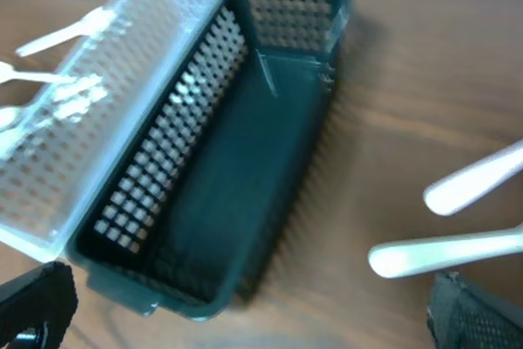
fingertips—the white basket at (25, 199) distance (cm)? Tell me briefly. Answer: Around 33.4 cm, I'd say.
Give the along-axis distance from the fingertip plane to the black basket at (171, 243). [cm] Tell me briefly. Answer: Close to 20.1 cm.
Work out how far left or right the black basket at (171, 243) is from the claw. [cm] Tell me briefly. Answer: 7.0 cm to the left, roughly.
